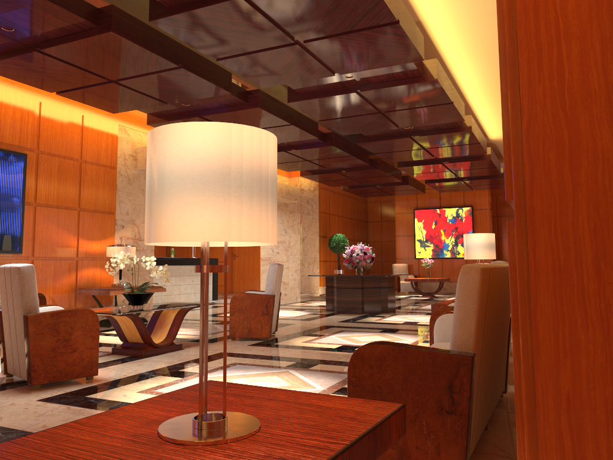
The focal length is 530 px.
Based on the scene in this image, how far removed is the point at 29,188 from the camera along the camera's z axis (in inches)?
308

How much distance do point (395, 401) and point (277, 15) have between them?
151 inches

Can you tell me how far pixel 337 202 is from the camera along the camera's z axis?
61.7 feet

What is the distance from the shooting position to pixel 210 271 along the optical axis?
1.32 metres

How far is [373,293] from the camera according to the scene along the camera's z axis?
10.3m

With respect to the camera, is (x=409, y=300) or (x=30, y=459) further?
(x=409, y=300)

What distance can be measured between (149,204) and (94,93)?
6615 mm

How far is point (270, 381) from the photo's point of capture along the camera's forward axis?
14.2 feet

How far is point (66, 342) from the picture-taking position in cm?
422

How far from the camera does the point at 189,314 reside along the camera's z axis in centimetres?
1029

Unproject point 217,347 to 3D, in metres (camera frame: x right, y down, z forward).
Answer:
(-1.03, 1.61, 6.16)

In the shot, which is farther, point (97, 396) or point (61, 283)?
point (61, 283)

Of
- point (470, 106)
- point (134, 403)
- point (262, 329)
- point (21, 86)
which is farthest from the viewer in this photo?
point (470, 106)

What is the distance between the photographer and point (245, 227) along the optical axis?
4.06ft

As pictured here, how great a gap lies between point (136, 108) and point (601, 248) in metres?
7.68

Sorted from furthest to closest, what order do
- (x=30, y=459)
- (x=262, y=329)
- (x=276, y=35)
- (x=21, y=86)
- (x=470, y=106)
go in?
(x=470, y=106) → (x=21, y=86) → (x=262, y=329) → (x=276, y=35) → (x=30, y=459)

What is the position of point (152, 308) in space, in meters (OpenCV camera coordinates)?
(-1.65, 1.07, 5.69)

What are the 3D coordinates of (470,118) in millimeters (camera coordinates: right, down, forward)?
(2904, -1604, 9409)

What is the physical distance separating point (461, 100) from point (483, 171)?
213 inches

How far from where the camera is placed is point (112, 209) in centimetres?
927

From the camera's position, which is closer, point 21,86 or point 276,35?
point 276,35

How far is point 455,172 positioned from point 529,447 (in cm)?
1300

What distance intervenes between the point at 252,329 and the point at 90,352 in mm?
2540
